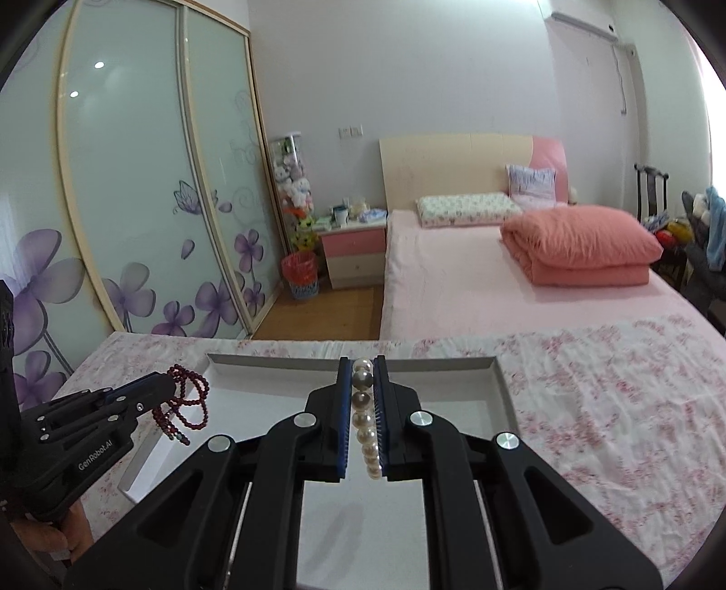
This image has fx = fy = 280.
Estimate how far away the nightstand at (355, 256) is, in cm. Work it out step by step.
Actual size ≈ 46.1 cm
Edge pixels: (351, 222), (359, 286)
Size in the image = √((359 - 351)² + (286 - 222)²) = 64 px
Distance from the camera = focal length × actual size / size in the image = 280 × 46.1 / 64 = 201.7 cm
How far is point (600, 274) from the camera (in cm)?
80.1
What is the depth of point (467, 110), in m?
1.635
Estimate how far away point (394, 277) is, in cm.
116.8
